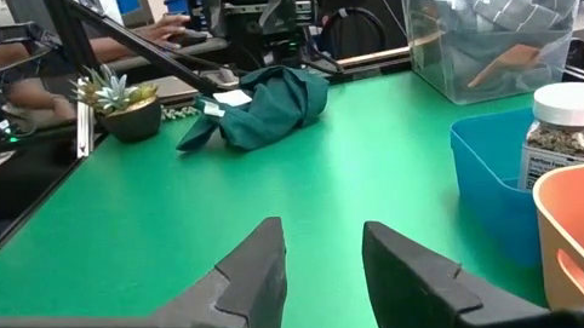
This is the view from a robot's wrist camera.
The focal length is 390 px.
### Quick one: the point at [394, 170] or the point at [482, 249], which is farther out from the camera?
point at [394, 170]

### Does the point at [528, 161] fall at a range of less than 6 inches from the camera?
No.

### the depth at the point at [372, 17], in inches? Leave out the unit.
58.1

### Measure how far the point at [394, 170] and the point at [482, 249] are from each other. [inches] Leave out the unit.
5.7

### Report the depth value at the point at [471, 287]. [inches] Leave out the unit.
2.6

